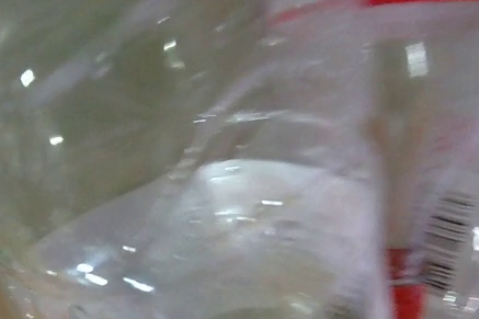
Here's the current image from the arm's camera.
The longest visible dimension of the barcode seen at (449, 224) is 0.028 m.
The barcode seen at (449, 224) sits 0.117 m from the camera.
